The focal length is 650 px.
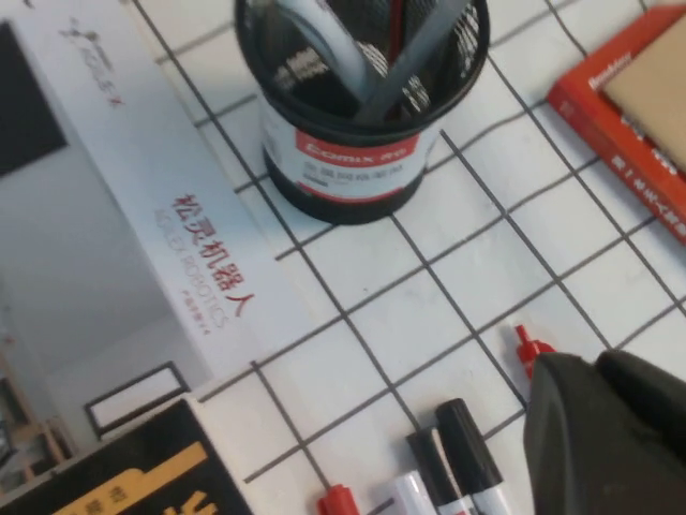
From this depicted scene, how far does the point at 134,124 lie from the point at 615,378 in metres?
0.318

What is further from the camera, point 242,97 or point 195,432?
point 242,97

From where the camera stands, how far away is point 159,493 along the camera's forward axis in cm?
26.7

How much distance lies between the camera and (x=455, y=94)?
254 millimetres

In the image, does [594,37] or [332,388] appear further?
[594,37]

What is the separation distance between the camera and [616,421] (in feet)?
0.296

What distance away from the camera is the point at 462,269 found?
341 millimetres

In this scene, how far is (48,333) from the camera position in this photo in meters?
0.323

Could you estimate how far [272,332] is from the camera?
327mm

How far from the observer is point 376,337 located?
327mm

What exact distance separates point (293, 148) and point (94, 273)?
12.5 cm

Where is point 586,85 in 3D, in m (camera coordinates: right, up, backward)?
(0.135, 0.100, -0.366)

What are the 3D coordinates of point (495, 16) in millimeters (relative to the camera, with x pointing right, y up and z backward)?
(90, 148, -394)

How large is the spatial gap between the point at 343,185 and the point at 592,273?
140mm

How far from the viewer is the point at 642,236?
35.0cm

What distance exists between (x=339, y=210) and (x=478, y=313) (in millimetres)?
88

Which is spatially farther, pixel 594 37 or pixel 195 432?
pixel 594 37

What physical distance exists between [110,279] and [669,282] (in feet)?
0.941

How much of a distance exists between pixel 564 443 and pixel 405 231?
263 millimetres

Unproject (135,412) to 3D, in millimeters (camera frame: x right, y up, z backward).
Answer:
(-98, -70, -307)

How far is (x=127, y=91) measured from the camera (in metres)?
0.369
